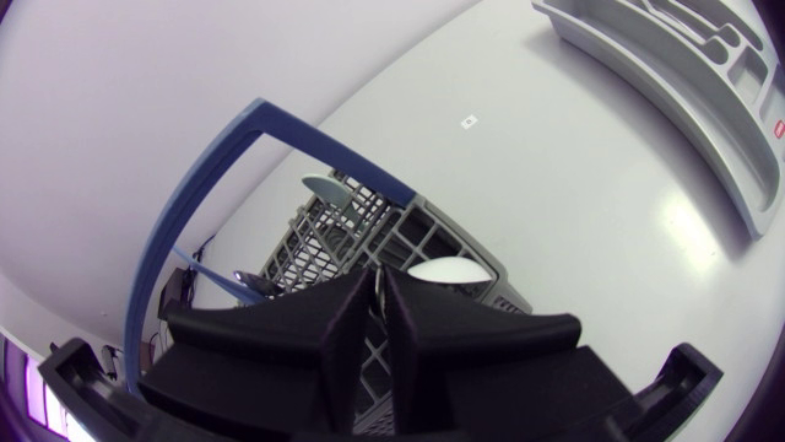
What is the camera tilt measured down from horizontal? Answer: 46 degrees
